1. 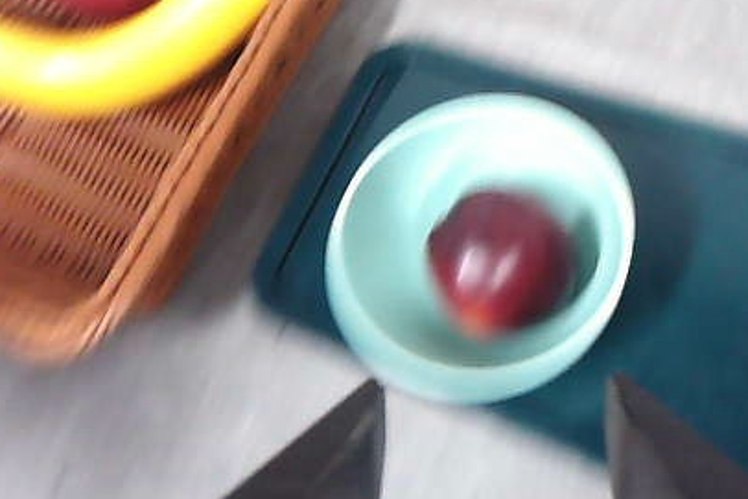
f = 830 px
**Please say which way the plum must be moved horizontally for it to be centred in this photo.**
Left

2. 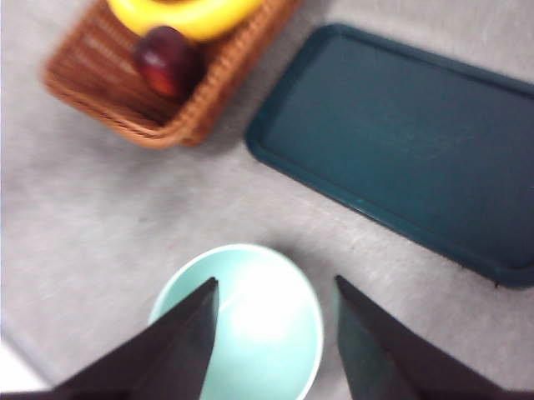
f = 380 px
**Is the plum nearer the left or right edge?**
Left

